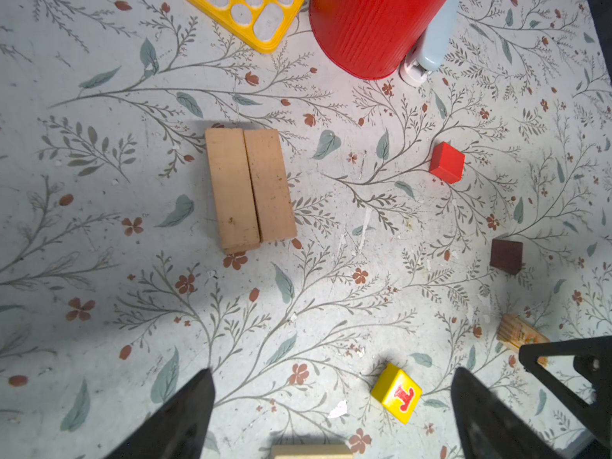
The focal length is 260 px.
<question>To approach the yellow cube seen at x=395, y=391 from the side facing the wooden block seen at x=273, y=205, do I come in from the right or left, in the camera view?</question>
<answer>left</answer>
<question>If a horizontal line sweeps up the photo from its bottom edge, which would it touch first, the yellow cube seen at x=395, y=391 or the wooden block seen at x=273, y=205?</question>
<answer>the yellow cube</answer>
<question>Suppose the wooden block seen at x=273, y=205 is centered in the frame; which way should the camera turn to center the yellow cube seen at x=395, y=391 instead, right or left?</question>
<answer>right</answer>
